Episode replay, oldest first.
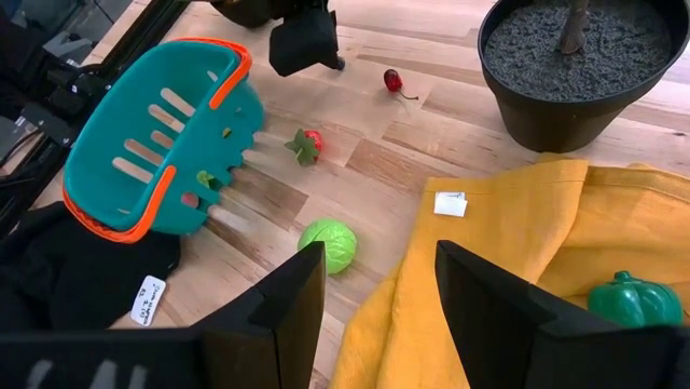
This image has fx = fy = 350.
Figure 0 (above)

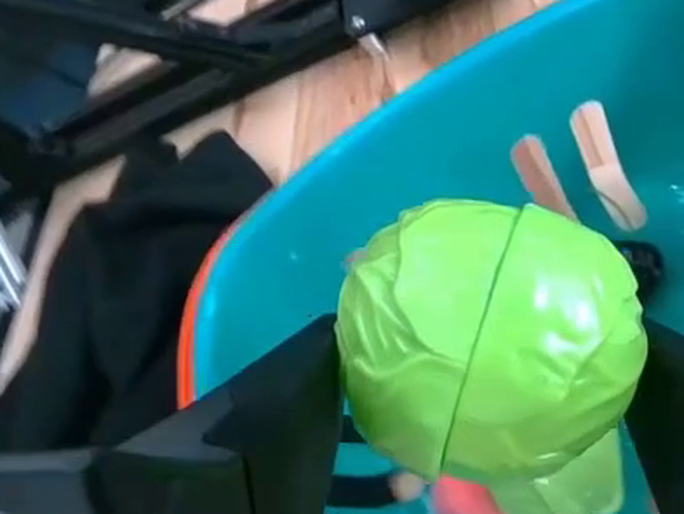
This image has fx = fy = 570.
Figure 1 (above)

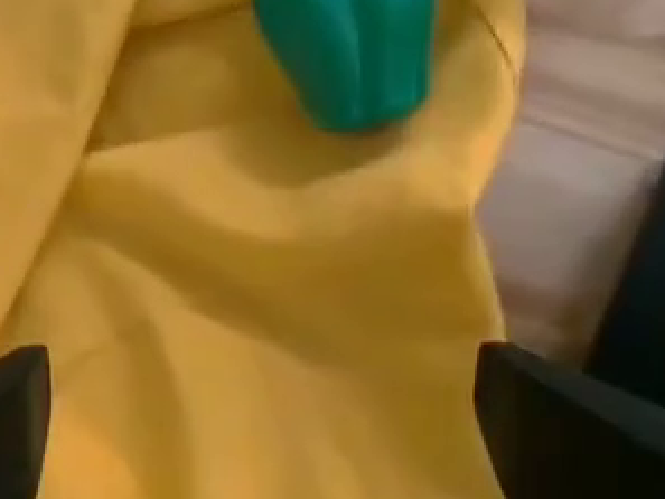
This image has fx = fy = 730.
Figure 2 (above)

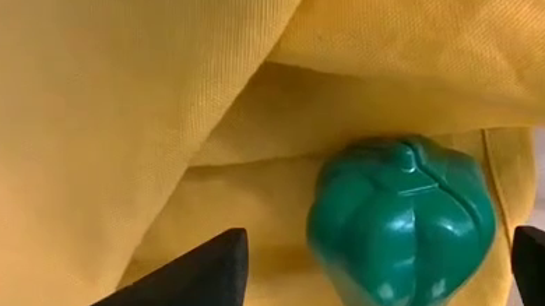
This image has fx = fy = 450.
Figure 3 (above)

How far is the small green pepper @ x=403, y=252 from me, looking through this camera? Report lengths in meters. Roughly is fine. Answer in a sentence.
The distance from the camera to the small green pepper @ x=403, y=252 is 0.10 metres.
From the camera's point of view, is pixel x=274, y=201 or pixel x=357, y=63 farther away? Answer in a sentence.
Between pixel x=357, y=63 and pixel x=274, y=201, the object deeper in the scene is pixel x=274, y=201.
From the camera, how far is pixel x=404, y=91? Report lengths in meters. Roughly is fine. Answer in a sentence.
The picture puts pixel x=404, y=91 at a depth of 0.11 metres.
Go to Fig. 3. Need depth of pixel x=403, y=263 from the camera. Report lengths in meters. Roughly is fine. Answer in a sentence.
The range from the camera to pixel x=403, y=263 is 0.10 metres.
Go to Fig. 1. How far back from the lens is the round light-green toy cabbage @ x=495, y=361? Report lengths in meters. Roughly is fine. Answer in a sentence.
The estimated depth of the round light-green toy cabbage @ x=495, y=361 from the camera is 0.08 metres.
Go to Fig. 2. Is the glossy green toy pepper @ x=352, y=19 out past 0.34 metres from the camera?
No.
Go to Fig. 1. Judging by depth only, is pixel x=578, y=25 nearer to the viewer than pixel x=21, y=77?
Yes.
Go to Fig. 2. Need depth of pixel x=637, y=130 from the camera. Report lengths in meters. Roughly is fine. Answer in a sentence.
The picture puts pixel x=637, y=130 at a depth of 0.23 metres.
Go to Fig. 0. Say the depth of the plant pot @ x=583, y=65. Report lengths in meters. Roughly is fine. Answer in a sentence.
The camera sees the plant pot @ x=583, y=65 at a depth of 0.24 metres.
